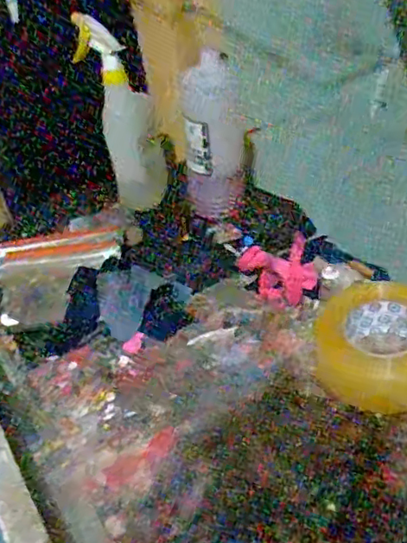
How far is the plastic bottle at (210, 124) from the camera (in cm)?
77.4
